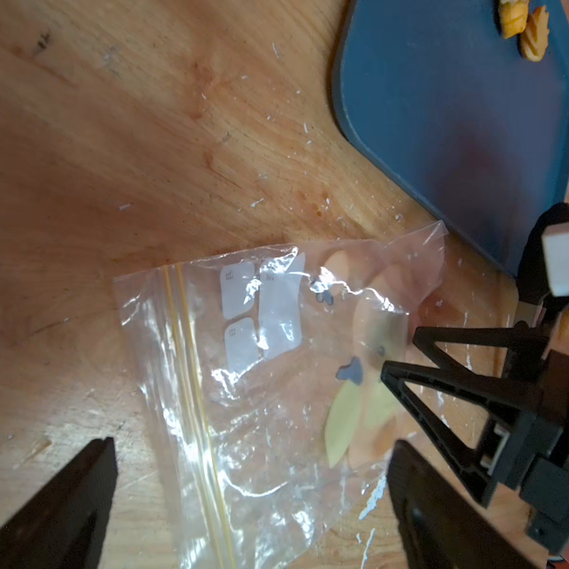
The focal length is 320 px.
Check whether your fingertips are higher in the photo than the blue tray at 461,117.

No.

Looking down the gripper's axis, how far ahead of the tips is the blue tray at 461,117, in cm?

21.8 centimetres.

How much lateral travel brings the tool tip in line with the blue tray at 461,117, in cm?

I'd say 16.6 centimetres to the right.

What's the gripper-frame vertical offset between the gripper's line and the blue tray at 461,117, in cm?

Moving 7.8 centimetres up aligns it.

